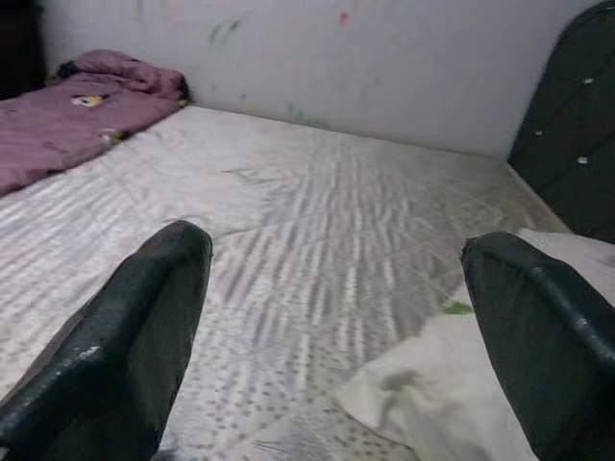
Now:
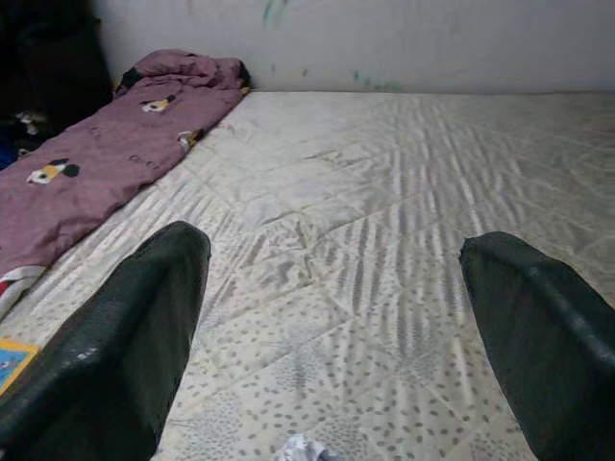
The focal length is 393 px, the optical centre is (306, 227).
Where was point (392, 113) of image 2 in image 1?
[314, 145]
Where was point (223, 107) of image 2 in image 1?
[155, 113]
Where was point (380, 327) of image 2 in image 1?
[242, 321]
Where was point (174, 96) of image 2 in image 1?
[108, 95]
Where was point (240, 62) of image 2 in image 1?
[181, 76]
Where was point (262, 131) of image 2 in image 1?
[188, 141]
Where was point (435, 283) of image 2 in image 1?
[303, 291]
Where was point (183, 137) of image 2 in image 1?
[105, 134]
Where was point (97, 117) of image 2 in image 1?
[19, 101]
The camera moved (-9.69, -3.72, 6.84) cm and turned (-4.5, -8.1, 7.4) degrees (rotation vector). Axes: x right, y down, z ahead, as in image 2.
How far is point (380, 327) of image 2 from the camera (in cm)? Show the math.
Match in image 1: (242, 321)
Lens distortion: small
Without the rotation = (242, 321) rotated by (4.5, 8.1, -7.4) degrees = (309, 292)
Shift in x = 309 - 380 = -71 px
Pixels from centre = 309 - 306 = 3 px
Depth = (focal length × move right - pixels from centre × move ahead) / shift = (393 × (-9.69) - 3 × 6.84) / (-71) = (-3808.17 - 20.52) / (-71) = -3828.69 / (-71) = 53.9 cm
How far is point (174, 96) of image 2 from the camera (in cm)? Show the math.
Match in image 1: (108, 95)
Lens distortion: small
Without the rotation = (108, 95) rotated by (4.5, 8.1, -7.4) degrees = (153, 92)
Shift in x = 153 - 174 = -21 px
Pixels from centre = 153 - 306 = -153 px
Depth = (focal length × move right - pixels from centre × move ahead) / shift = (393 × (-9.69) - (-153) × 6.84) / (-21) = (-3808.17 - (-1046.52)) / (-21) = -2761.65 / (-21) = 131.5 cm
